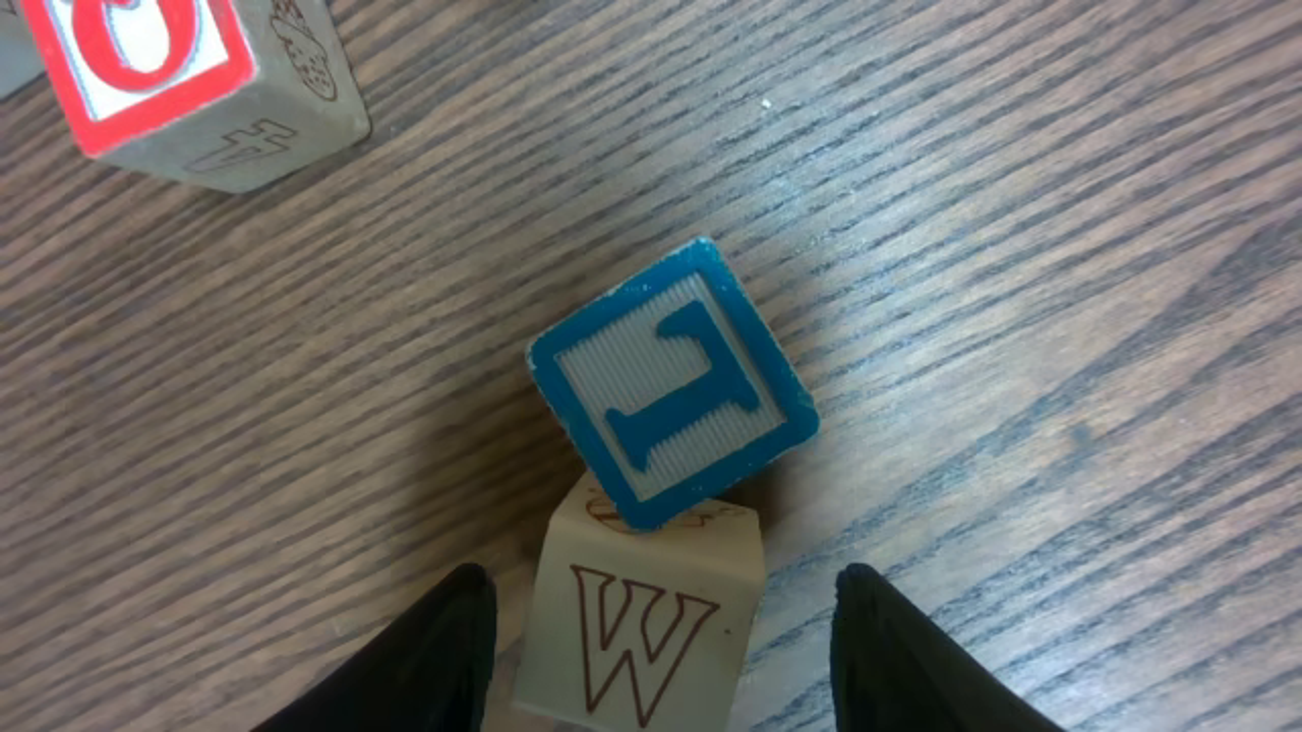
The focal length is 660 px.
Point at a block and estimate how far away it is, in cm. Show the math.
Position in the image: (643, 608)
Endpoints: (535, 589), (746, 634)
Span in the image = √((746 − 535)² + (634 − 589)²) = 216 px
Real span ≈ 2.9 cm
Distance = focal length × real span ÷ span in the image = 660 × 2.9 ÷ 216 = 8.9 cm
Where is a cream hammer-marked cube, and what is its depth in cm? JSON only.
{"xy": [206, 88], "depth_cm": 8.9}
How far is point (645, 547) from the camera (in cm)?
8.8
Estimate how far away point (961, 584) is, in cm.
11.4
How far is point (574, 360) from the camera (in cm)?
8.6
